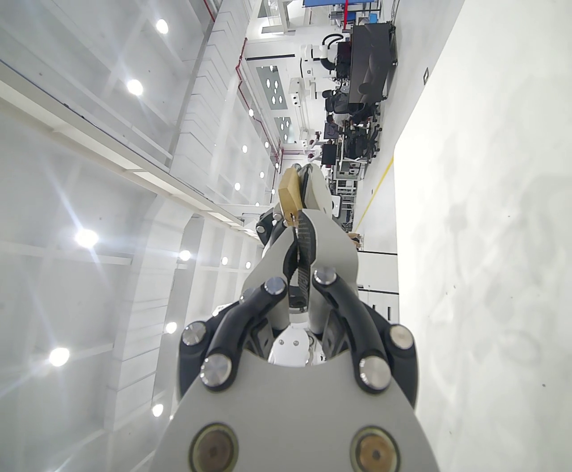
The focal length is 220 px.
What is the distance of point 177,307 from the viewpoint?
12.822ft

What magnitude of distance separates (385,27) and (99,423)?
700.0 centimetres

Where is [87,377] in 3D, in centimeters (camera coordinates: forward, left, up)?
(249.7, 261.1, -208.0)

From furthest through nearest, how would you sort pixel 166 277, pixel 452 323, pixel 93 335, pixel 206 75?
1. pixel 206 75
2. pixel 166 277
3. pixel 93 335
4. pixel 452 323

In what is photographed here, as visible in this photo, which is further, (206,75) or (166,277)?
(206,75)

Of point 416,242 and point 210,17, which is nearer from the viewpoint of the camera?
point 416,242

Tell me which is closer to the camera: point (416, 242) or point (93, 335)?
point (416, 242)

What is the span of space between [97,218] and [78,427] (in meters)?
2.781

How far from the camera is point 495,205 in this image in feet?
0.653

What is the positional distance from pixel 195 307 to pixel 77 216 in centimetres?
270.6

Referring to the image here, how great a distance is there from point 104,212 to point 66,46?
7.155ft

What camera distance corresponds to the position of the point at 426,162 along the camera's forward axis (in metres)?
0.366

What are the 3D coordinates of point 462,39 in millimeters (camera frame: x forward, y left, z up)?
(249, -228, 233)

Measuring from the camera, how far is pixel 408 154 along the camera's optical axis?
1.479 ft

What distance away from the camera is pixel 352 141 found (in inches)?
169.44

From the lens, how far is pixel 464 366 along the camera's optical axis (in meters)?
0.229

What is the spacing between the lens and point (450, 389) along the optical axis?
251 millimetres

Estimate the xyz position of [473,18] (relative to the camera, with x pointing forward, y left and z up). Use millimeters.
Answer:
(220, -221, 237)

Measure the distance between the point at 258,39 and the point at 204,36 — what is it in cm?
146.1

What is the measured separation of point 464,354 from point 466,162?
229mm

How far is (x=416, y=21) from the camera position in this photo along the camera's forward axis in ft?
6.937

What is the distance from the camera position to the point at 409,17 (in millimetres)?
2323

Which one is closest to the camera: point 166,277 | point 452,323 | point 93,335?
point 452,323
